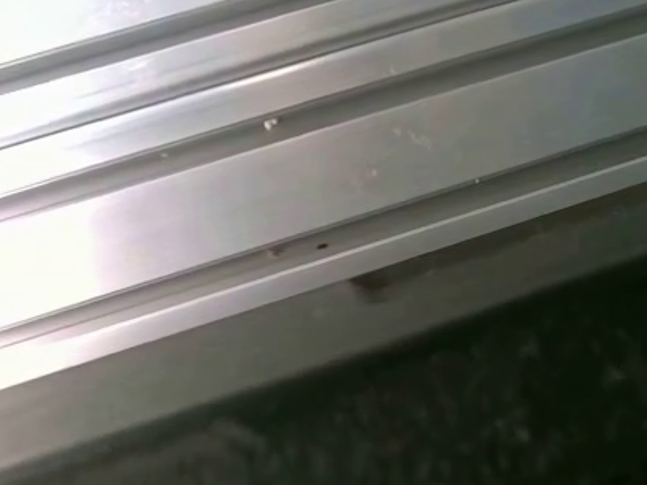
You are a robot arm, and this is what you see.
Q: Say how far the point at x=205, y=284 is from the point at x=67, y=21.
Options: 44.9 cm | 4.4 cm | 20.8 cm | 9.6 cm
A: 9.6 cm
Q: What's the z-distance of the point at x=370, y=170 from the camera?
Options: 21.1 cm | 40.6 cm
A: 21.1 cm
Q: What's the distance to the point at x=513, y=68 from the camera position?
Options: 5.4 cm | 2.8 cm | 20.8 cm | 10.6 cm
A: 20.8 cm
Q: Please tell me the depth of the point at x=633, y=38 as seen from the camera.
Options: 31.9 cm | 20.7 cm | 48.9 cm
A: 20.7 cm
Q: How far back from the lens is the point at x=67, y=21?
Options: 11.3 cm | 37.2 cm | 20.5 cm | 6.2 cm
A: 20.5 cm
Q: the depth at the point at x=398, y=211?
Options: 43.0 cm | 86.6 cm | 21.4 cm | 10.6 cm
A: 21.4 cm
